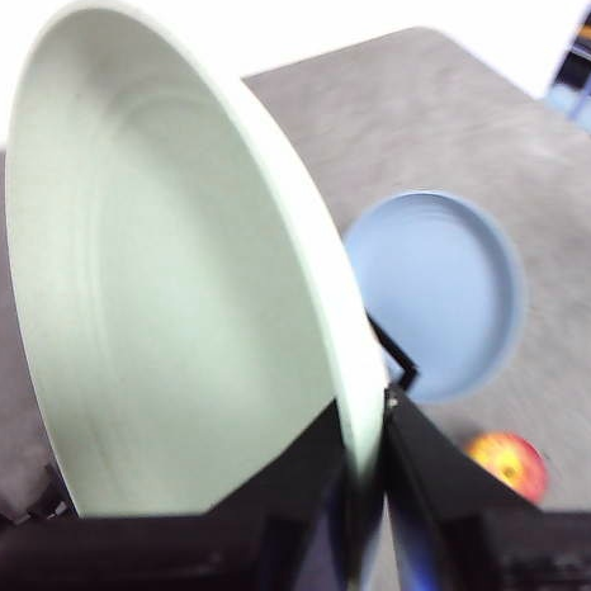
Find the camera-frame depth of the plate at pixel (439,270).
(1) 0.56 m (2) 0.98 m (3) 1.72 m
(1)
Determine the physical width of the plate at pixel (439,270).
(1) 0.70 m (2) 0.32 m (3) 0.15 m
(3)
